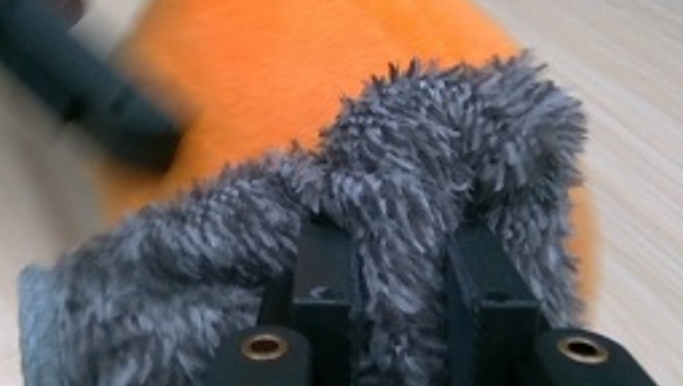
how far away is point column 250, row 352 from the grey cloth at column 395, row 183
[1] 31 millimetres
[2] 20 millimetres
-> 1
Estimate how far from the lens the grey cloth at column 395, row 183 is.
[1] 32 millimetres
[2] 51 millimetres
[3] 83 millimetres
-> 3
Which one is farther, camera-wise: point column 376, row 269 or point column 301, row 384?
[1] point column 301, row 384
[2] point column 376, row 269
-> 2
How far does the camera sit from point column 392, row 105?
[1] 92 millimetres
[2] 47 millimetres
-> 1
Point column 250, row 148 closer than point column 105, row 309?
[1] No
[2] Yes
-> 1
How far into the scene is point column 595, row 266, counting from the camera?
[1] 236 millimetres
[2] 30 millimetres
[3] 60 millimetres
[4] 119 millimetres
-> 1
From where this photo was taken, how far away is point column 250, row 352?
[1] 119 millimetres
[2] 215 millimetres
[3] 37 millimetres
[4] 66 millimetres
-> 4
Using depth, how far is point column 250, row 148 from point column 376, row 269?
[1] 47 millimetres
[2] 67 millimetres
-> 1
